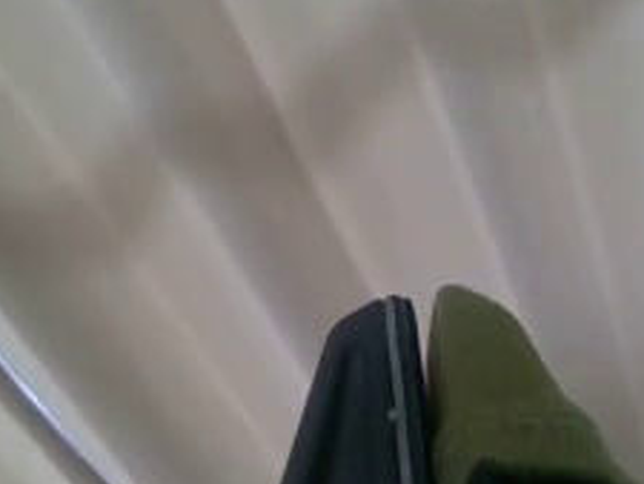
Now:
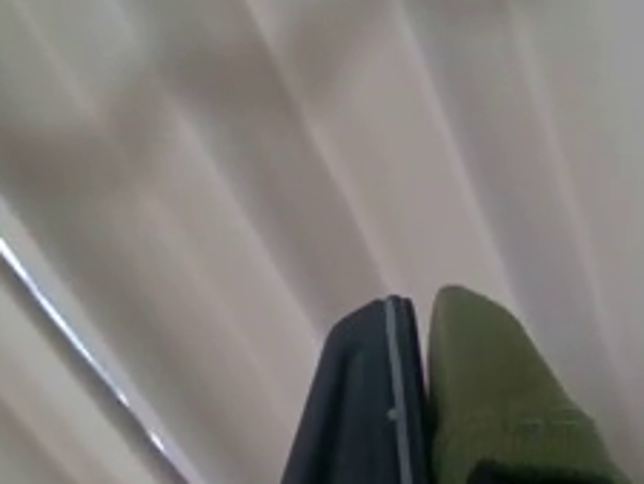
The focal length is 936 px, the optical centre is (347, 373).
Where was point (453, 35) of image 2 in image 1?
[482, 91]
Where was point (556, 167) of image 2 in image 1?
[592, 231]
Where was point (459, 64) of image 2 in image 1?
[488, 122]
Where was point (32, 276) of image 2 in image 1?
[9, 356]
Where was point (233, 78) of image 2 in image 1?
[234, 140]
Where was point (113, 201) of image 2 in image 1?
[98, 276]
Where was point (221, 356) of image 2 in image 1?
[220, 438]
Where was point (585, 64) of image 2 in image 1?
[627, 121]
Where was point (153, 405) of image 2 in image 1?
out of view
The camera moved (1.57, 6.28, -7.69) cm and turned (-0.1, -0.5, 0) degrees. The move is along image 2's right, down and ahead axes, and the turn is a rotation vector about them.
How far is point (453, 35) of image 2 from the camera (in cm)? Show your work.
Same point in image 1: (482, 91)
Lens distortion: small
Corrected for the turn = (482, 91) rotated by (0.1, 0.5, 0) degrees = (490, 89)
Shift in y = 89 - 35 = 54 px
Pixels from centre = 89 - 373 = -284 px
Depth = (focal length * move down - pixels from centre * move ahead) / shift = (936 * 6.28 - (-284) * (-7.69)) / 54 = (5878.08 - 2183.96) / 54 = 3694.12 / 54 = 68.4 cm
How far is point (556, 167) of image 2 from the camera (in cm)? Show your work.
Same point in image 1: (592, 231)
Lens distortion: small
Corrected for the turn = (592, 231) rotated by (0.1, 0.5, 0) degrees = (601, 229)
Shift in y = 229 - 167 = 62 px
Pixels from centre = 229 - 373 = -144 px
Depth = (focal length * move down - pixels from centre * move ahead) / shift = (936 * 6.28 - (-144) * (-7.69)) / 62 = (5878.08 - 1107.36) / 62 = 4770.72 / 62 = 76.9 cm
